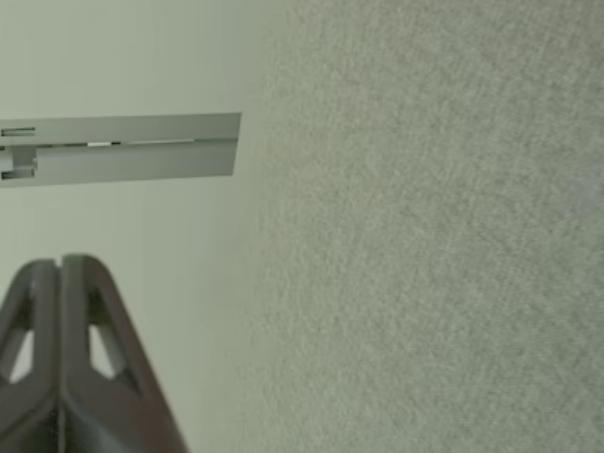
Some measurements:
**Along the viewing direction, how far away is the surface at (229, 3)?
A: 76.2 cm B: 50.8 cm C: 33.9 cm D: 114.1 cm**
A

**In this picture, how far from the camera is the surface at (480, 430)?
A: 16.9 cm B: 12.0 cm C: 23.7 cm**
C

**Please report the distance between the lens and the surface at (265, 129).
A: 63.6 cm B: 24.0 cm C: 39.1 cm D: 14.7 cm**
C

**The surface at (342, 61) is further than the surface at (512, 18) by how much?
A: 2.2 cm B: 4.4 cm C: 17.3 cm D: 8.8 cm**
D

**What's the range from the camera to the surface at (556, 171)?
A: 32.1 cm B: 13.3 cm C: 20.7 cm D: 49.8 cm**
C

